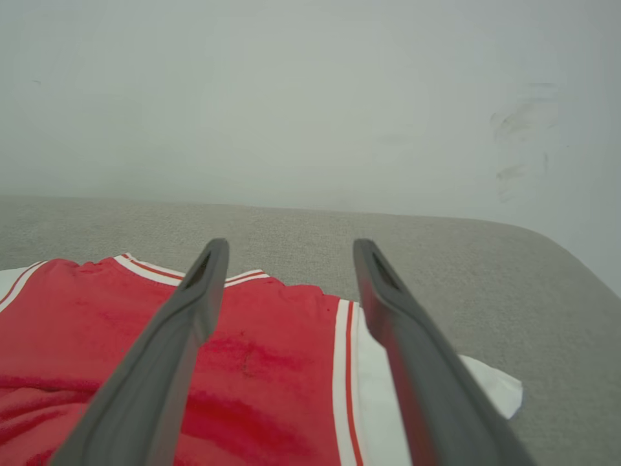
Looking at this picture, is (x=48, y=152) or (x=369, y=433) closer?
(x=369, y=433)

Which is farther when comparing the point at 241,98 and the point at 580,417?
the point at 241,98

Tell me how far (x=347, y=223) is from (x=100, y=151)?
0.506 metres

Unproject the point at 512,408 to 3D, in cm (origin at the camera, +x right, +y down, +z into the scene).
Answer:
(13.4, 11.7, 21.5)

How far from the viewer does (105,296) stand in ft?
0.829

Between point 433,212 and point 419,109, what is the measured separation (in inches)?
7.72

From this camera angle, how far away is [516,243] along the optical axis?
411 millimetres

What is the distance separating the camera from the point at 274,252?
34.4 centimetres

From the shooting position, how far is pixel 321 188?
604mm

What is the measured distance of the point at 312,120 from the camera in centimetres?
54.2

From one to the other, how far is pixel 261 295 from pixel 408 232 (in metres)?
0.223

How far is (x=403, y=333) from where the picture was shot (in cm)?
7.6

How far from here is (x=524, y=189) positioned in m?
0.589

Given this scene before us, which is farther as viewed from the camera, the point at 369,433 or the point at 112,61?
the point at 112,61

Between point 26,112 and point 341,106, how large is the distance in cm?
59.6

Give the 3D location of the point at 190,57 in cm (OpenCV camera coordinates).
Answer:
(-19.6, -28.9, 49.6)

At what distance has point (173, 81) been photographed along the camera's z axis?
515 millimetres
